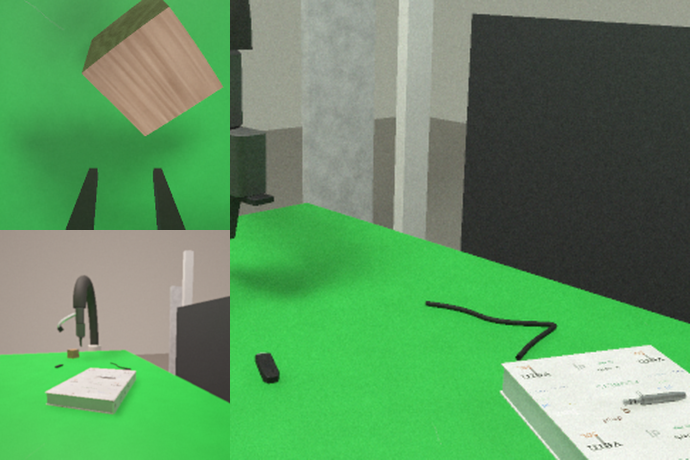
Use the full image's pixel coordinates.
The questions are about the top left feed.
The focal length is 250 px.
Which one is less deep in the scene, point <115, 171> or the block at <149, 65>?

the block at <149, 65>

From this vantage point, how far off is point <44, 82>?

roughly 14 centimeters

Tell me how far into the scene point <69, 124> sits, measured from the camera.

roughly 16 centimeters

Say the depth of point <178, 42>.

roughly 9 centimeters

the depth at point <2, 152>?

roughly 17 centimeters

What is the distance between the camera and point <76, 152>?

roughly 17 centimeters

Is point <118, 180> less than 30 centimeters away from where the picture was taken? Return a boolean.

true

